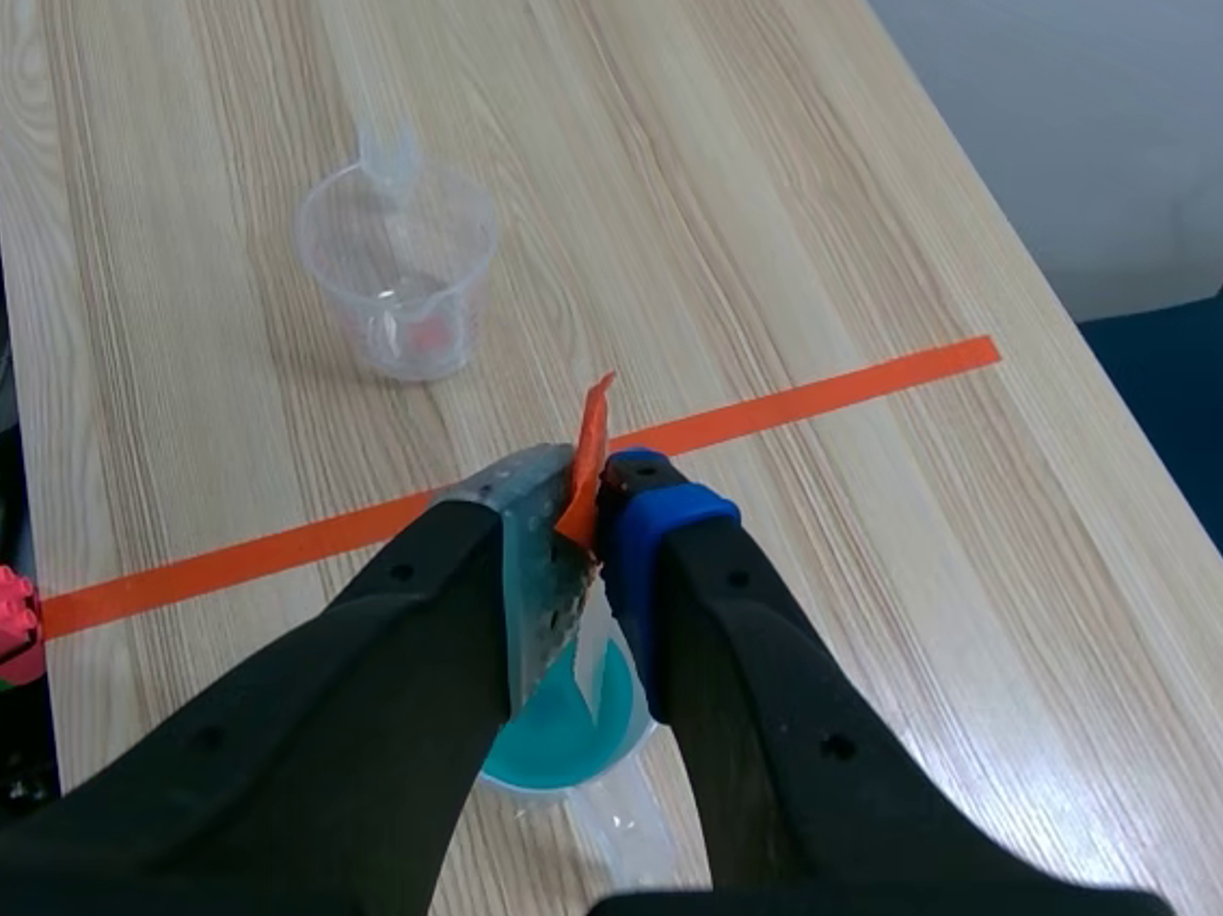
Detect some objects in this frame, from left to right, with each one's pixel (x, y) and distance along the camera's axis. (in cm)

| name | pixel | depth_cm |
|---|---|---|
| orange tape strip | [307, 543] | 41.9 |
| clear plastic cup | [402, 262] | 49.0 |

